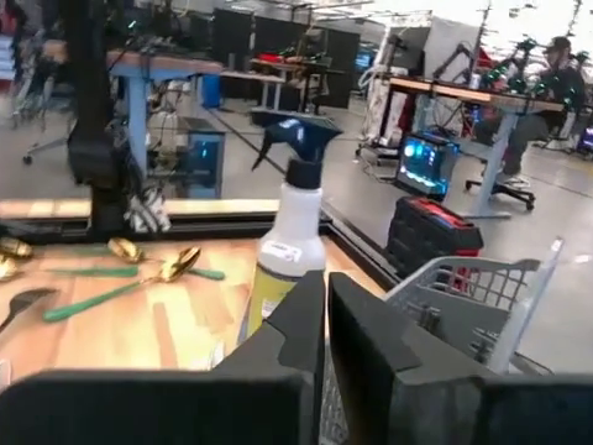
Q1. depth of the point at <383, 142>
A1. 4.58 metres

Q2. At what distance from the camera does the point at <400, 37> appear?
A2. 4.00 metres

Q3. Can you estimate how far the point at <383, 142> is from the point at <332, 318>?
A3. 4.68 metres

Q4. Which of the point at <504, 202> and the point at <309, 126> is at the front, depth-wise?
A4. The point at <309, 126>

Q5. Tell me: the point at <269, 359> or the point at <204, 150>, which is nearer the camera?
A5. The point at <269, 359>

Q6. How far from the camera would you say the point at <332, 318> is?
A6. 0.09 metres

